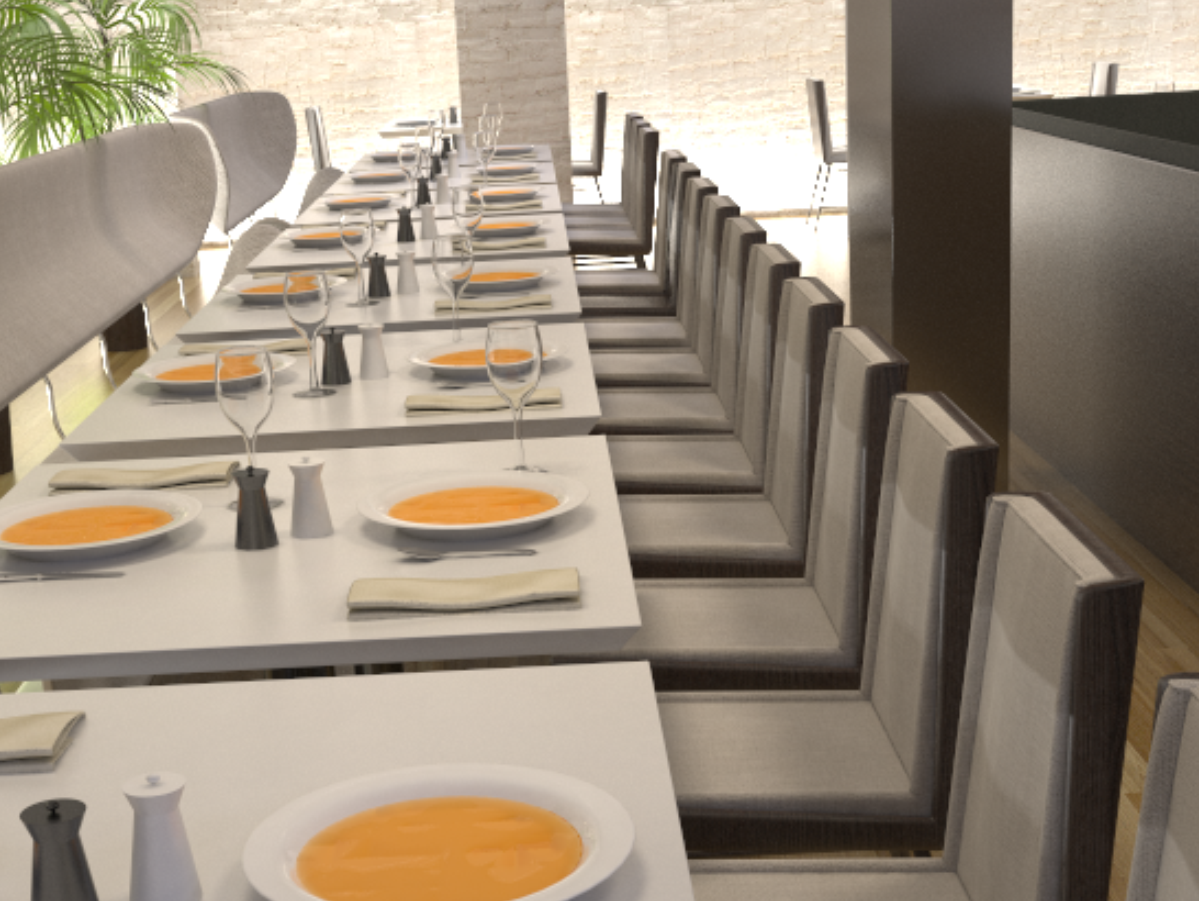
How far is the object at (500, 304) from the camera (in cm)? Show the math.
Opposite edges: (433, 307), (553, 301)
True size ≈ 28.2 cm
Size in the image = √((553 - 433)² + (307 - 301)²) = 120 px
Focal length ≈ 1950 px
Distance from the camera = focal length · true size / size in the image = 1950 · 28.2 / 120 = 458.2 cm
